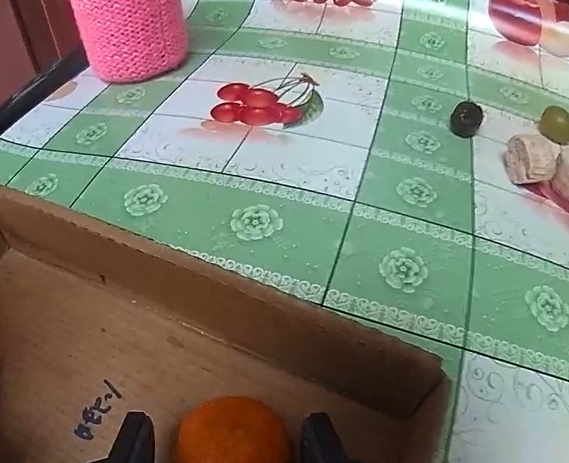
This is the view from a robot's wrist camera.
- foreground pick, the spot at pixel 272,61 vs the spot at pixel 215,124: The spot at pixel 215,124
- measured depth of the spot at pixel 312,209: 8.2 in
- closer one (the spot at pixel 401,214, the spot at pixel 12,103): The spot at pixel 401,214
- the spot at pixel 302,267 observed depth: 7.3 in
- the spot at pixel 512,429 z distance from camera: 5.3 in
